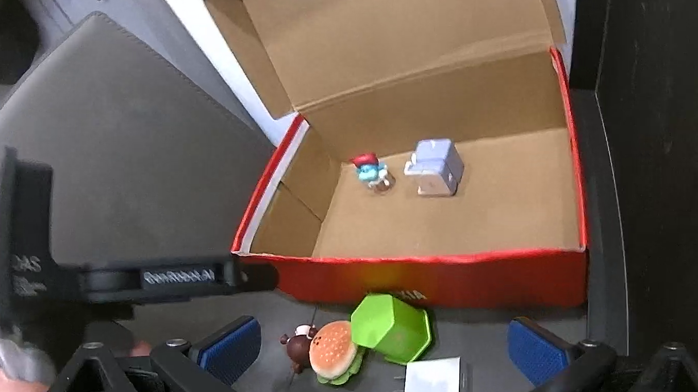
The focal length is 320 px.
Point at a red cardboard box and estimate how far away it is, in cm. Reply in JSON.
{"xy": [391, 16], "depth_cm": 26.2}
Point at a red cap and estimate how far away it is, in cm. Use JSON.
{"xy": [373, 160], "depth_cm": 36.0}
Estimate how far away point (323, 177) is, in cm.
39.6
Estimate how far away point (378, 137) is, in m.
0.382
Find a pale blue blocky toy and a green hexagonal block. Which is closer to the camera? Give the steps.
Pale blue blocky toy: pixel (436, 165), depth ≈ 30.6 cm
Green hexagonal block: pixel (385, 316), depth ≈ 25.1 cm
Depths: 25.1 < 30.6
Closer: green hexagonal block
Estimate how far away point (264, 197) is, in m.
0.320
